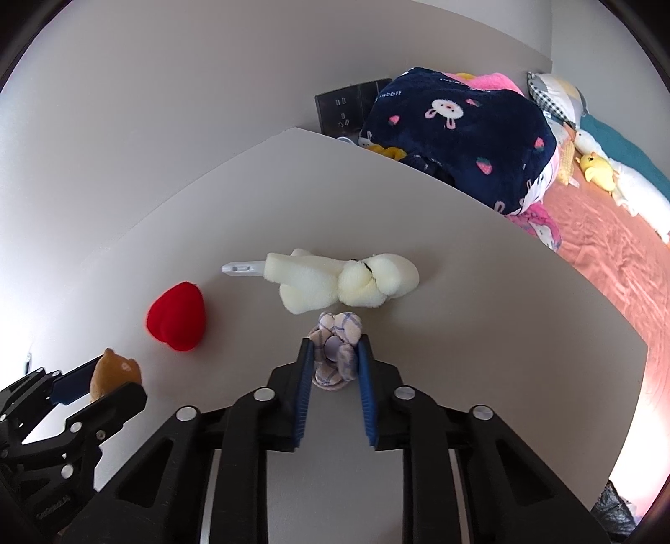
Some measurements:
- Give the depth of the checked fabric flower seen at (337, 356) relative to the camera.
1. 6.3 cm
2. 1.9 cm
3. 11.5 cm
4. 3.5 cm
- 3
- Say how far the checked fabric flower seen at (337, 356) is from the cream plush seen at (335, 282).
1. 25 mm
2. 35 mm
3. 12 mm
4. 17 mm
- 2
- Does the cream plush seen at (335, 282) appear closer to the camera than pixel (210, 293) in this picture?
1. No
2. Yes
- 2
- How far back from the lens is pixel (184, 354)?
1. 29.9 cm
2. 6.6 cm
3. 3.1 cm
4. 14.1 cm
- 4
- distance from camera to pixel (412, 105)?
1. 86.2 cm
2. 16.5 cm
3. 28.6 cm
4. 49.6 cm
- 3
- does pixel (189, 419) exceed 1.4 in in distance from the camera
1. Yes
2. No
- 1
